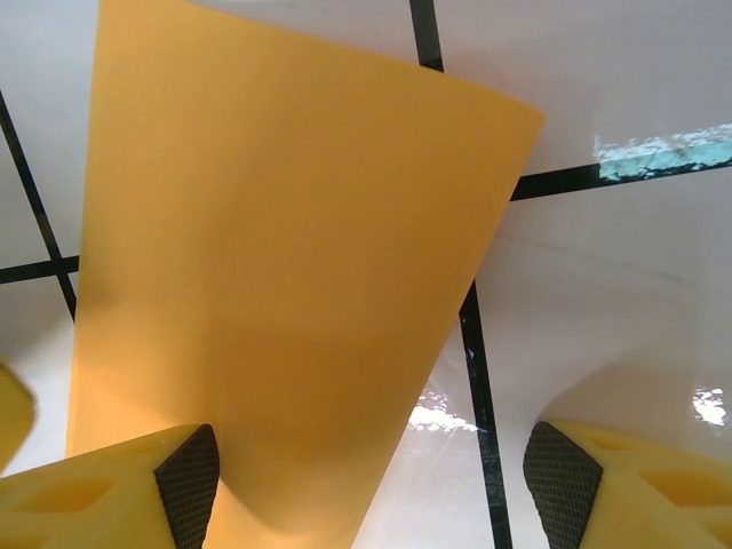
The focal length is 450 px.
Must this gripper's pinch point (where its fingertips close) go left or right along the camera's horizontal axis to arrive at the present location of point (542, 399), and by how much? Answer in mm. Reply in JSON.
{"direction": "right", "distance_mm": 33}

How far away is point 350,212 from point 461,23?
1.46 inches

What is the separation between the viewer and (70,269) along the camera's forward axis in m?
0.11

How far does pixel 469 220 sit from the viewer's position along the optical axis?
0.269 ft

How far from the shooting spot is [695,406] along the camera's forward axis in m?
0.08

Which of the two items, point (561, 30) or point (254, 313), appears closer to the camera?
point (561, 30)

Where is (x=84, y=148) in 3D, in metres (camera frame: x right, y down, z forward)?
(-0.064, -0.030, 0.102)

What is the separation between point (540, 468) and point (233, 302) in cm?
7.3

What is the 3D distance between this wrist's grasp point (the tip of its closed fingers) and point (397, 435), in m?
0.009

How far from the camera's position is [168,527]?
0.07 metres

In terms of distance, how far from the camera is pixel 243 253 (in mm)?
97

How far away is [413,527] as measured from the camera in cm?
10.6

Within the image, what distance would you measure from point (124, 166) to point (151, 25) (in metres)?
0.03

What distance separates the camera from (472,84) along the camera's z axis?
0.07 metres

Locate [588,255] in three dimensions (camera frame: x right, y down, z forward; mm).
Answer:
(39, -4, 79)

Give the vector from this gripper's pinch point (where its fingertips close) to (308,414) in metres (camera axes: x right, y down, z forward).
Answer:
(-0.015, -0.004, 0.009)

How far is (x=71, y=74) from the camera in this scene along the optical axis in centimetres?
9.7

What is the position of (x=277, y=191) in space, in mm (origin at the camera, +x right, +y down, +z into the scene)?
(-18, -18, 90)

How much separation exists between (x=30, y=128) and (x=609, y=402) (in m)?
0.14

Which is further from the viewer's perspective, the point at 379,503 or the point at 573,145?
the point at 379,503

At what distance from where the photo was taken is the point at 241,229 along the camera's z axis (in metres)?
0.10

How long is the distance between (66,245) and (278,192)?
2.40 inches

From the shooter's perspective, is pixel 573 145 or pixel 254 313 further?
pixel 254 313

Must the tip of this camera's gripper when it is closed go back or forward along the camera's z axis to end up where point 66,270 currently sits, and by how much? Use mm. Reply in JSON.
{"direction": "forward", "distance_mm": 21}

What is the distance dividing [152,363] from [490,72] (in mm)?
100
